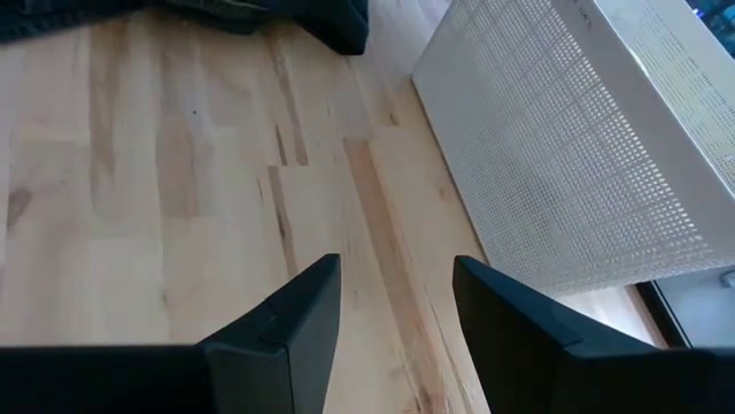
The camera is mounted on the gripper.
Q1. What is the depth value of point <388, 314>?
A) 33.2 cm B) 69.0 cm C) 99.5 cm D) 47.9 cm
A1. A)

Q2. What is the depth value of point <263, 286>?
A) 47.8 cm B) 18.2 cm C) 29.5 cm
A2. C)

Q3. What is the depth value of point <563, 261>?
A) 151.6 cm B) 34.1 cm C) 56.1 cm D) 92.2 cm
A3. B)

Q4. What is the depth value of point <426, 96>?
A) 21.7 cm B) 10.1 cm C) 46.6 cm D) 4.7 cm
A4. C)

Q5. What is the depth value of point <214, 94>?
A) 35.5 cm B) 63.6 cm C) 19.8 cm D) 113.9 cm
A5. A)

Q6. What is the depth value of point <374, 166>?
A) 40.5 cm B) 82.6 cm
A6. A)

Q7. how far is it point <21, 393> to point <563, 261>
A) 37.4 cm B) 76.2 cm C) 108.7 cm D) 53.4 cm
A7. A)

